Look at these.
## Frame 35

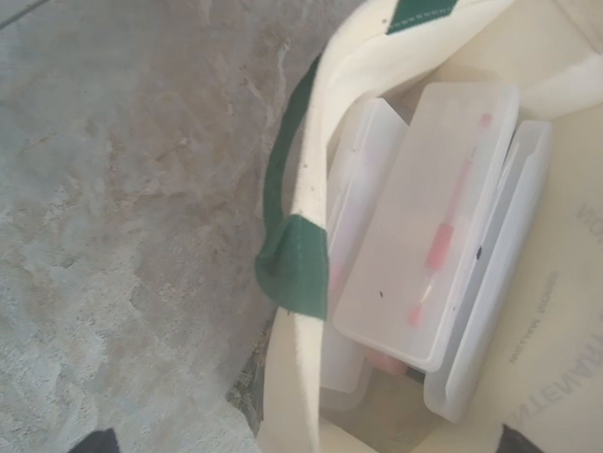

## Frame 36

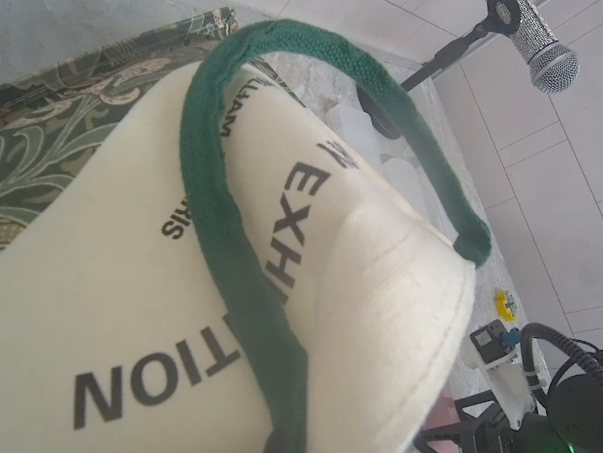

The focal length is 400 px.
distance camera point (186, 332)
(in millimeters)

110 millimetres

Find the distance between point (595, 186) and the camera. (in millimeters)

716 millimetres

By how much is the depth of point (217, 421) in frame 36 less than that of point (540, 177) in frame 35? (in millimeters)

192 millimetres

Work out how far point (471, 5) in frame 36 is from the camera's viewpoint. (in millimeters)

700 millimetres

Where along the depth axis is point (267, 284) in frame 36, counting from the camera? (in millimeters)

110 millimetres

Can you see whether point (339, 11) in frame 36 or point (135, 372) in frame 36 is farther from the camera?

Point (339, 11) in frame 36

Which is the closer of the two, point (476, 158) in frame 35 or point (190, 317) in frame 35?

Point (476, 158) in frame 35

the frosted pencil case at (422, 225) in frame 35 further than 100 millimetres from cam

Yes

